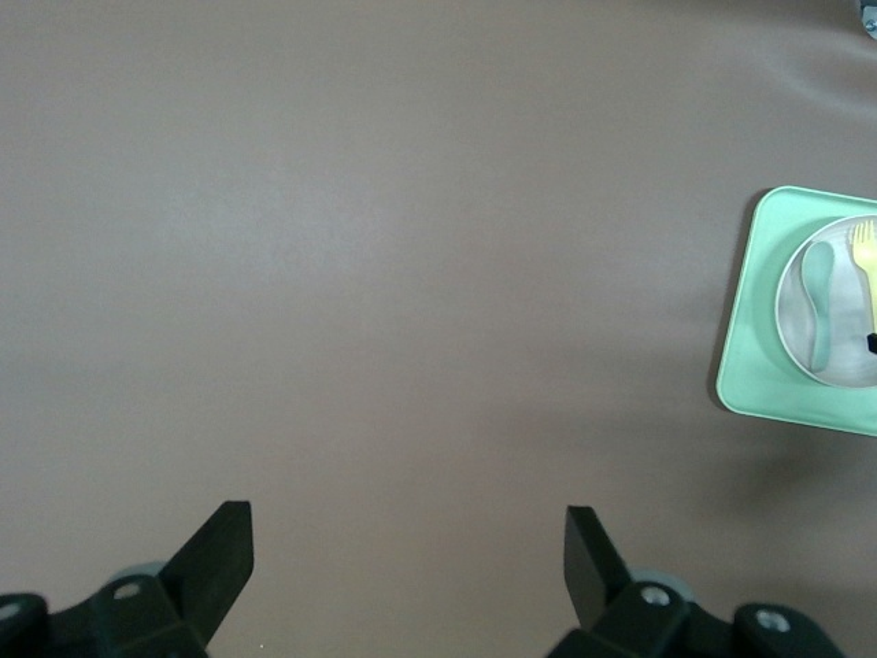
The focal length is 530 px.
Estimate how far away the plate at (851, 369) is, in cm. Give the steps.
Real size ≈ 18.1 cm
Edges: (826, 226), (826, 384)
Size in the image = 384 - 226 = 158 px
Depth = focal length × real size / size in the image = 530 × 18.1 / 158 = 60.7 cm
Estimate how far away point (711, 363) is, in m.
0.627
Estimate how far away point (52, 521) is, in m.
0.654
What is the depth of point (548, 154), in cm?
60.7
